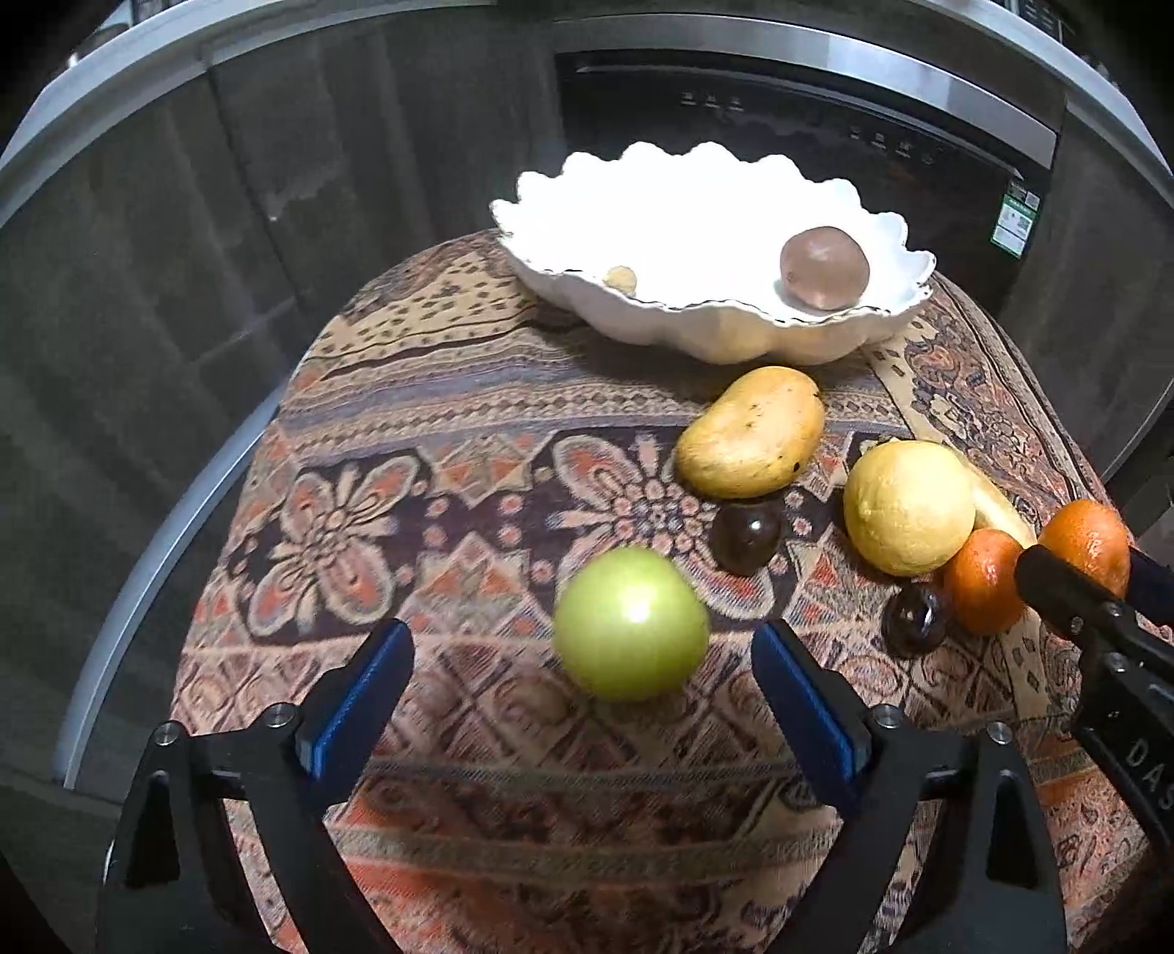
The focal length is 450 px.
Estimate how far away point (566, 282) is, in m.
0.18
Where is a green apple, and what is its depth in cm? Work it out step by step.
Pixel: (629, 621)
Opposite edges: (570, 674), (686, 581)
Apparent size = √((686 − 570)² + (674 − 581)²) = 149 px
True size ≈ 4.4 cm
Depth = focal length × true size / apparent size = 450 × 4.4 / 149 = 13.3 cm
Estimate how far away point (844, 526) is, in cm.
17.4
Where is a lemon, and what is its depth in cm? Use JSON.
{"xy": [907, 494], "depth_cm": 13.1}
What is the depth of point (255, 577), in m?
0.18
